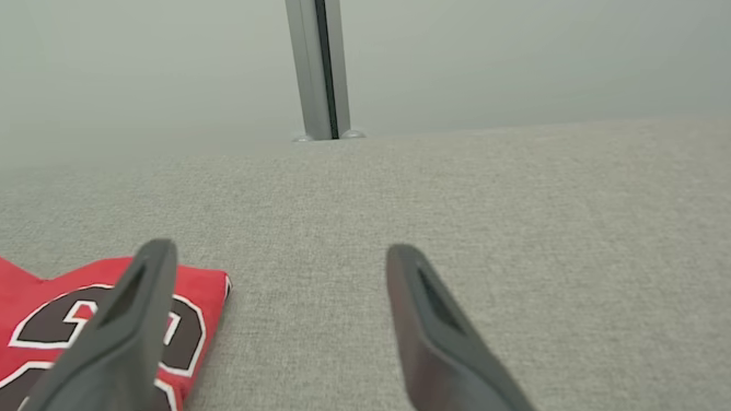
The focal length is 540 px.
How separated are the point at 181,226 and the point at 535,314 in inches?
8.33

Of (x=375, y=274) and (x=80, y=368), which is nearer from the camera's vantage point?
(x=80, y=368)

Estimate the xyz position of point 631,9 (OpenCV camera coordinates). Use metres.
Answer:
(0.296, -0.221, 0.653)

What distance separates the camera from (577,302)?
0.252 m

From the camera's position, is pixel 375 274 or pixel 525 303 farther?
pixel 375 274

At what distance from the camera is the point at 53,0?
0.668m

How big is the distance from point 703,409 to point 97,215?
1.146 feet

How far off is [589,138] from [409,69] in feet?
1.104

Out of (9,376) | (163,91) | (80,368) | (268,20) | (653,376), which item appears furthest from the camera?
(163,91)

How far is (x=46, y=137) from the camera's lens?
0.776 metres

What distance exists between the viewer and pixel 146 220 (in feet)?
1.120

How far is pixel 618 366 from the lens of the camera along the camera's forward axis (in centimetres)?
22.1

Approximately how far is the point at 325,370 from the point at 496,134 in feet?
0.898

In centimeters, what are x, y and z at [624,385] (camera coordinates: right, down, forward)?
(9.7, 6.8, 21.3)

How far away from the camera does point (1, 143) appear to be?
2.586 ft

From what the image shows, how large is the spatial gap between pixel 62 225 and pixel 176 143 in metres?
0.436

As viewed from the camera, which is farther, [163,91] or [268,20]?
[163,91]

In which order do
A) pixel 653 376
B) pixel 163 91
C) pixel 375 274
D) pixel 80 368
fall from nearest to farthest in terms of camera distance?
pixel 80 368 < pixel 653 376 < pixel 375 274 < pixel 163 91

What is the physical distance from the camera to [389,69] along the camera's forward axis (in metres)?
0.706

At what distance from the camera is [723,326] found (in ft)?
0.778

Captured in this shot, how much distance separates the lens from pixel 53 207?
14.78 inches

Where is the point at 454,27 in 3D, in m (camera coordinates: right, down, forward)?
(0.104, -0.214, 0.673)

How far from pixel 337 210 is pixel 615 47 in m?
0.497
